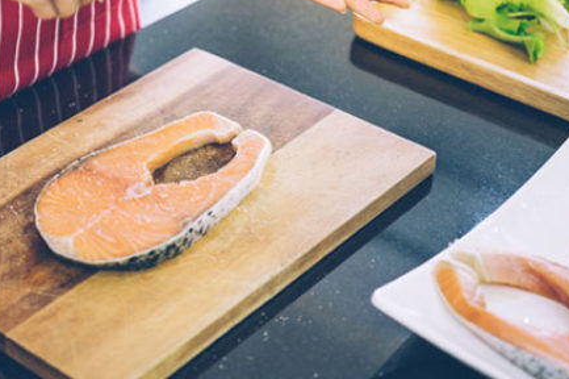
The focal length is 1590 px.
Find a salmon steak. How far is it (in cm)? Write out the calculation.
Position in the image: (150, 194)
Edge pixels: (42, 236), (268, 141)
Span in pixels = √((268 − 42)² + (236 − 141)²) = 245 px
Physical span ≈ 15.0 cm
Depth = focal length × physical span ÷ span in pixels = 1590 × 15.0 ÷ 245 = 97.3 cm
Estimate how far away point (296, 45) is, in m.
1.19
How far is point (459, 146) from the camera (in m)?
1.07
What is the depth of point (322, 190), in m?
0.99
